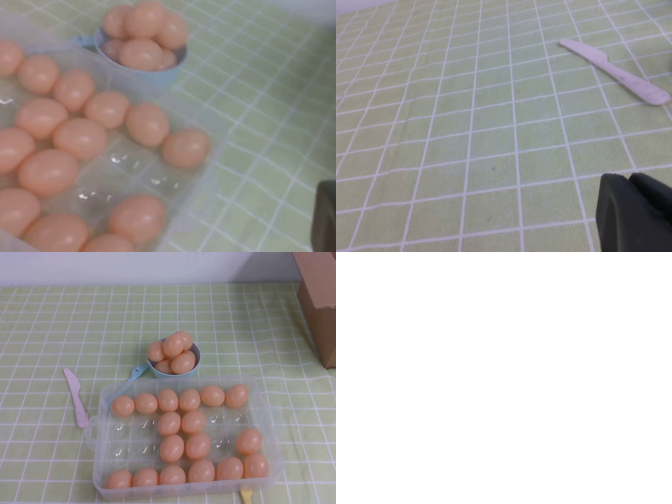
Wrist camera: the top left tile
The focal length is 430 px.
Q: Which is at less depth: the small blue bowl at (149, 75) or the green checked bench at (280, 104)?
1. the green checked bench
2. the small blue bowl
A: 2. the small blue bowl
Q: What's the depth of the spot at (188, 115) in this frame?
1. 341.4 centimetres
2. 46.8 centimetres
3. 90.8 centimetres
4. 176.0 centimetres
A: 2. 46.8 centimetres
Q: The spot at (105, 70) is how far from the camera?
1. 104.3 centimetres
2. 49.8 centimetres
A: 2. 49.8 centimetres
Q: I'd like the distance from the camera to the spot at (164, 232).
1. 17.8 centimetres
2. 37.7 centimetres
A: 2. 37.7 centimetres
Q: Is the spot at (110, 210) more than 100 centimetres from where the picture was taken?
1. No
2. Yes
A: 1. No
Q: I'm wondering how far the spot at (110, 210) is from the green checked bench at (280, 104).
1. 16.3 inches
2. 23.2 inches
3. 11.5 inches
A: 3. 11.5 inches
